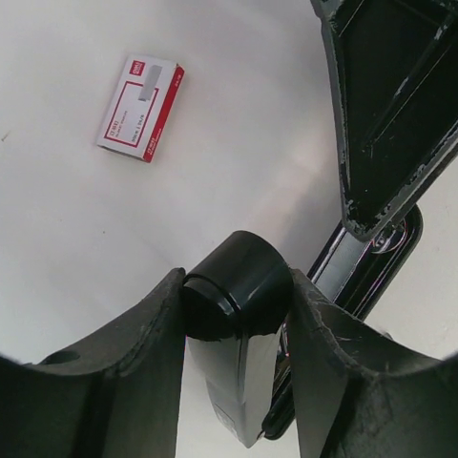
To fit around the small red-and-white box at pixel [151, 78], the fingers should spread 4.1 centimeters.
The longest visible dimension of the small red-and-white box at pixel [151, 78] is 6.7 centimeters.
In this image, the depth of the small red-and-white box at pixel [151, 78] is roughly 27.5 centimeters.
